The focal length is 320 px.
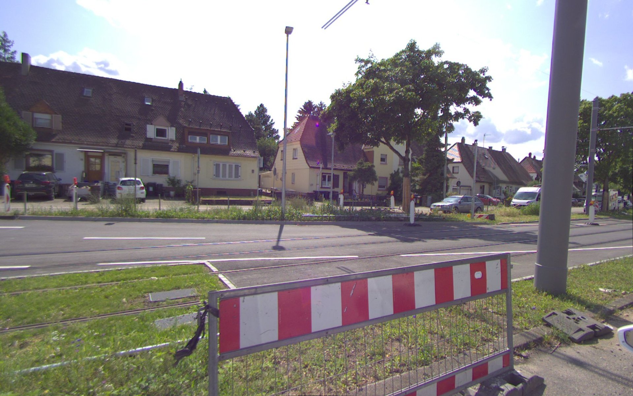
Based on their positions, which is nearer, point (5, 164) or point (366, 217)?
point (366, 217)

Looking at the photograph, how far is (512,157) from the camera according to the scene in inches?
2498

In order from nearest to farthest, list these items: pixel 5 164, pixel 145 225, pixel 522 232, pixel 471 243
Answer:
pixel 471 243
pixel 145 225
pixel 522 232
pixel 5 164

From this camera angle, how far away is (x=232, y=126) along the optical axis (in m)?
30.6

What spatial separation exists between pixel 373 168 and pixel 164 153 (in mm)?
19189

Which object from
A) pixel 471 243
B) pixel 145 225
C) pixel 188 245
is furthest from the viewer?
pixel 145 225

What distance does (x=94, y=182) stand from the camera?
20.4 meters

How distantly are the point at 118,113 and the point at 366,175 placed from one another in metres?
22.2

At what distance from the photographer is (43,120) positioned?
912 inches

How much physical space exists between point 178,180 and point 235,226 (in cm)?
1695

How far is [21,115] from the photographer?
882 inches

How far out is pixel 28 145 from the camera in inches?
867

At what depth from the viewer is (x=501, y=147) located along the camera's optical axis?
62.5 metres

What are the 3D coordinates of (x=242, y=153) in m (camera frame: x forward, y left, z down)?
(28.92, 6.85, -4.01)

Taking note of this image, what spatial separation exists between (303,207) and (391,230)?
578 centimetres

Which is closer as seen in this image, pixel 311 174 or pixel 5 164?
pixel 5 164

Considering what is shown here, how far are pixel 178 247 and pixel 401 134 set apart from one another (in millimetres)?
16252

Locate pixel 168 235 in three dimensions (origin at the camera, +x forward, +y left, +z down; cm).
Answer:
(951, 441, 99)

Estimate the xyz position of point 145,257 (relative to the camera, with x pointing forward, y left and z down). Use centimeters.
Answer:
(703, 375, 118)

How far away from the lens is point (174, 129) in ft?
90.8

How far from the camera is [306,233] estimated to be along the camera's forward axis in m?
11.2

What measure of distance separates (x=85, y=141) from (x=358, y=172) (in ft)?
74.2

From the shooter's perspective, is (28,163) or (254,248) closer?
(254,248)
